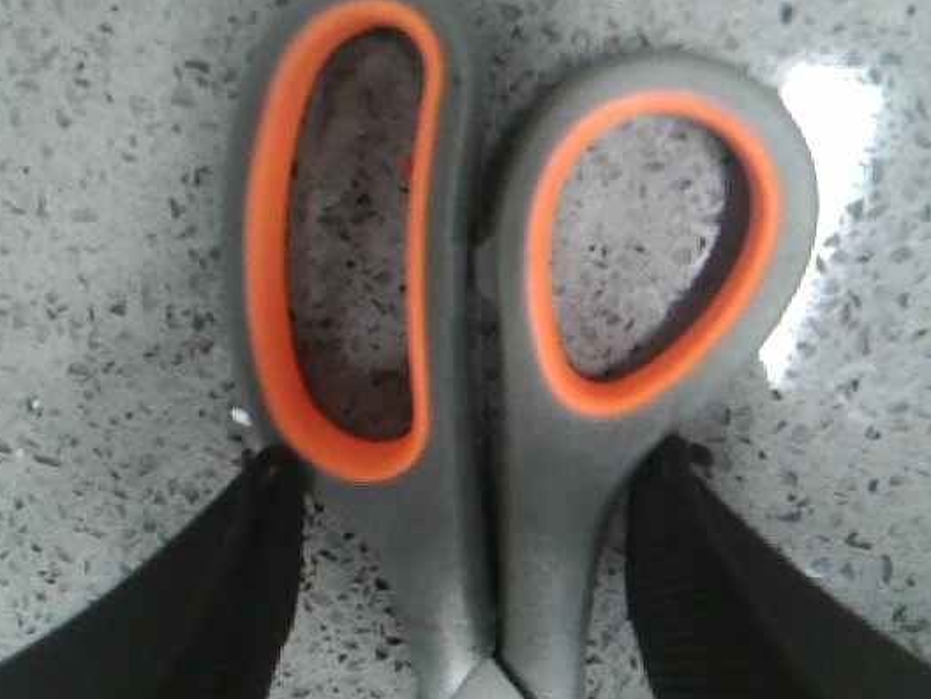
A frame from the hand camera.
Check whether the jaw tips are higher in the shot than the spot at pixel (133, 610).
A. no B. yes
B
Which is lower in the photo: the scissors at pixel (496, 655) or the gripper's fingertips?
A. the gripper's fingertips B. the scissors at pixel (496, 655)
B
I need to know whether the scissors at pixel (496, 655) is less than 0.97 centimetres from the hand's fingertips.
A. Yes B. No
B
